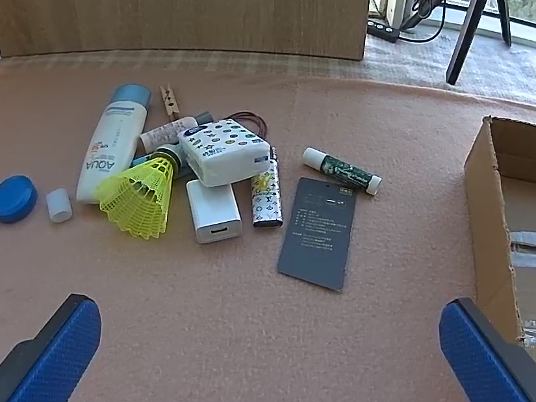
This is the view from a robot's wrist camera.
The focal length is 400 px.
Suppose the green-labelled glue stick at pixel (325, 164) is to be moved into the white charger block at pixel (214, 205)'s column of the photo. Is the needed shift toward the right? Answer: no
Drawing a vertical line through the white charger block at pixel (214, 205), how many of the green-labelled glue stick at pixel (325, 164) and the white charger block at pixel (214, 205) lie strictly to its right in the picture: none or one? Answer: one
